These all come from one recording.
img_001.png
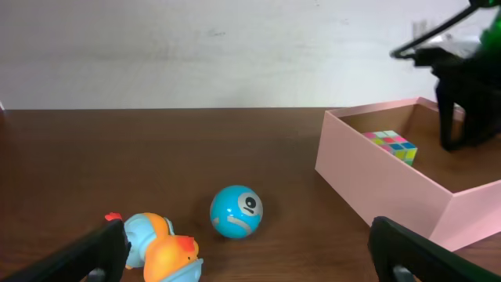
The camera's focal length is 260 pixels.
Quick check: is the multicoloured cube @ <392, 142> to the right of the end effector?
yes
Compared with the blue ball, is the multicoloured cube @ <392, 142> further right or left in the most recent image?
right
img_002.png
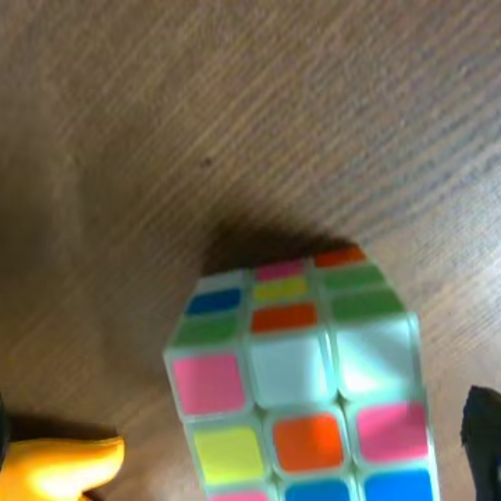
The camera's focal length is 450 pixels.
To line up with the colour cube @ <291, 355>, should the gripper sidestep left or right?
right
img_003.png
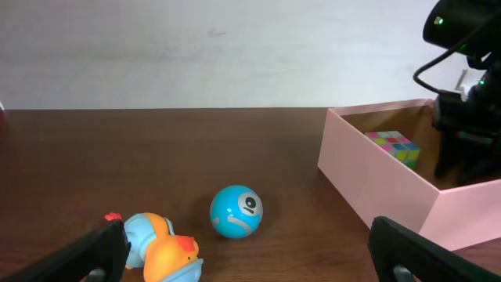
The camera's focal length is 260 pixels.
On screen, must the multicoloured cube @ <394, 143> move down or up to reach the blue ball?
down
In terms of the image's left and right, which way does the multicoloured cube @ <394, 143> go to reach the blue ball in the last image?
left
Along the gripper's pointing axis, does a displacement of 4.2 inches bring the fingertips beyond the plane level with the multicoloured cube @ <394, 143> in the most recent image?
no
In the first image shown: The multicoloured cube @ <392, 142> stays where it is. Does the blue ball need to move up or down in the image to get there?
up
